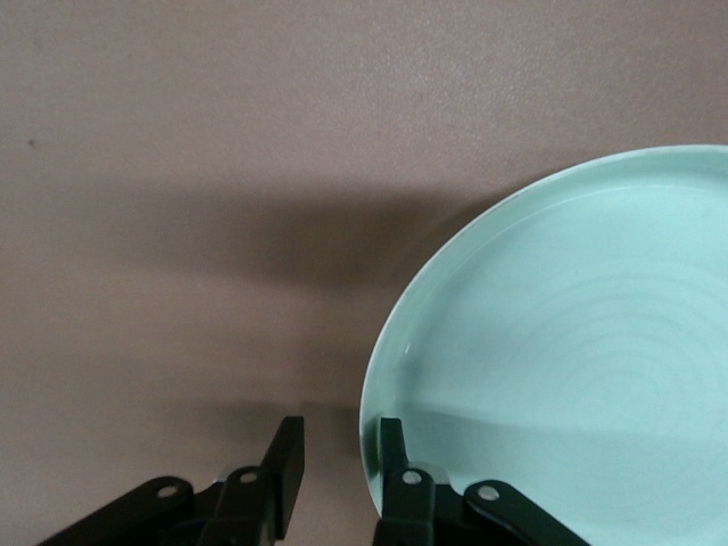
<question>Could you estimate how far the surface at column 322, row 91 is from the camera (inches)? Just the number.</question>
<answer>5.3</answer>
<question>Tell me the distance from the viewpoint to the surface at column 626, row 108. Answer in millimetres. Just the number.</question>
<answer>129</answer>
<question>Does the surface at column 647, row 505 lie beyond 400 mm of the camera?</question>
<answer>no</answer>
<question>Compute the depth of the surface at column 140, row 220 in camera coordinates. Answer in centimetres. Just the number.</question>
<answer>15.0</answer>
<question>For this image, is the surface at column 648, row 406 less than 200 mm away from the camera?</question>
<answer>yes</answer>
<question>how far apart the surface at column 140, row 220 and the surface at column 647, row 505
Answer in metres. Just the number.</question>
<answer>0.214</answer>
